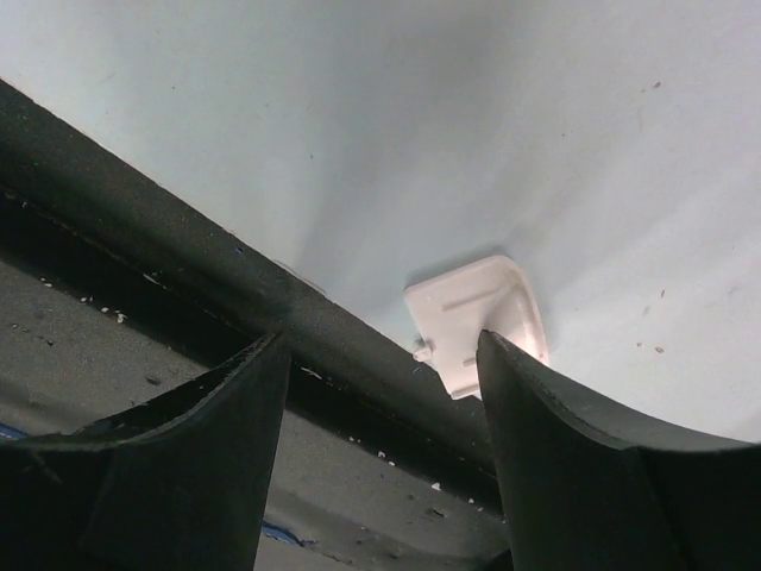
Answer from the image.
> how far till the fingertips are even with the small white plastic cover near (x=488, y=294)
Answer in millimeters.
Estimated 7 mm.
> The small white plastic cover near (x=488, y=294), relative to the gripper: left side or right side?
Easy: right.
